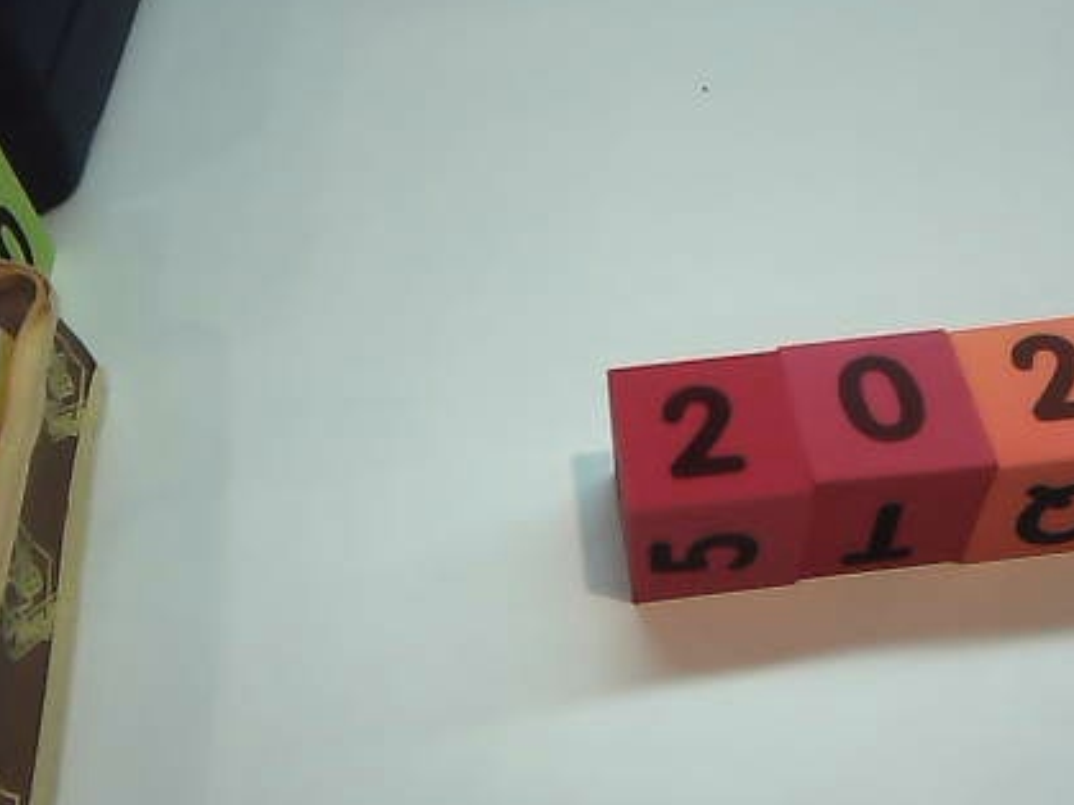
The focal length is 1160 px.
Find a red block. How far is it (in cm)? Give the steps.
Pixel: (890, 426)
Edge pixels: (880, 336), (902, 565)
Size in the image = √((902 − 880)² + (565 − 336)²) = 230 px
Physical size ≈ 6.9 cm
Distance = focal length × physical size ÷ size in the image = 1160 × 6.9 ÷ 230 = 34.8 cm
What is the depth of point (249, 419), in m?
0.39
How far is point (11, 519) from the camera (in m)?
0.32
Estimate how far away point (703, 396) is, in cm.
32.9
